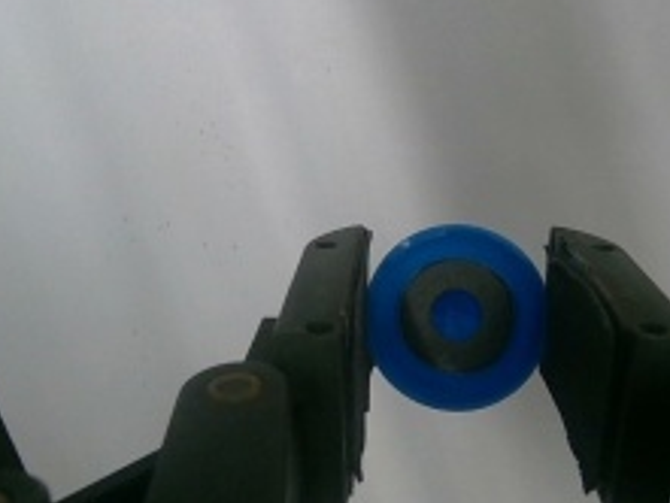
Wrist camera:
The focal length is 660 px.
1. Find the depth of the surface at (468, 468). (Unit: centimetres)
19.4
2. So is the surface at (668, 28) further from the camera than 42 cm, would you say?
No.
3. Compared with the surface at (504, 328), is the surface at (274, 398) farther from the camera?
No.
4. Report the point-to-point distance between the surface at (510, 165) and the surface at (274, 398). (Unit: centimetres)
14.1
